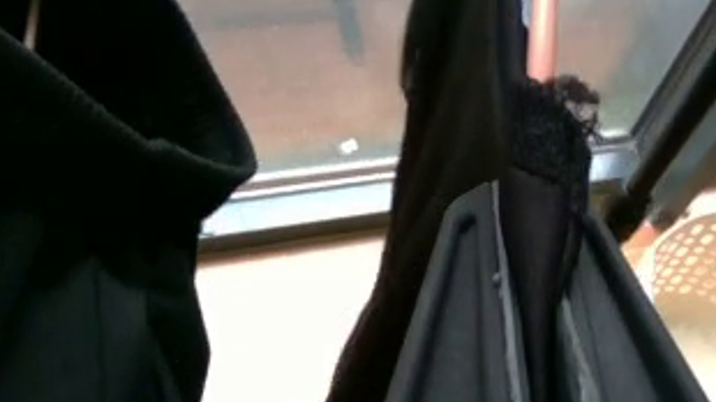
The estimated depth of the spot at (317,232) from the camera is 4.5 ft.
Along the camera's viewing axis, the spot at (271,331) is 4.2 ft out.
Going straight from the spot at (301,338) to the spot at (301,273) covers 0.4 ft.
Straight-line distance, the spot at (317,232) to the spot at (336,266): 0.2 ft.
